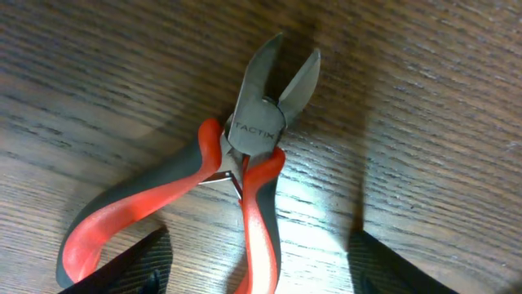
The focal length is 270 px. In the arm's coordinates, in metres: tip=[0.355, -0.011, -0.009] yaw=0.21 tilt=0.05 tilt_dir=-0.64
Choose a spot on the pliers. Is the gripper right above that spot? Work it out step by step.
Pliers: at (240, 144)
Spot straight below the gripper: (258, 243)
Gap right in the image ≈ -0.005 m
Gap up in the image ≈ 0.044 m
Image right, in the arm's axes = (cos(yaw), sin(yaw)) = (cos(0.21), sin(0.21)) = (0.978, 0.208)
Image up, in the arm's axes = (-sin(yaw), cos(yaw)) = (-0.208, 0.978)
Move = gap right × image right + gap up × image up = -0.005 × (0.978, 0.208) + 0.044 × (-0.208, 0.978) = (-0.014, 0.042) m
New position = tip + move = (0.355, -0.011) + (-0.014, 0.042) = (0.341, 0.031) m
Length of the move = √((-0.014)² + 0.042²) = 0.044 m
Lined up (within 0.02 m)? 0.044 ≥ 0.02, so no
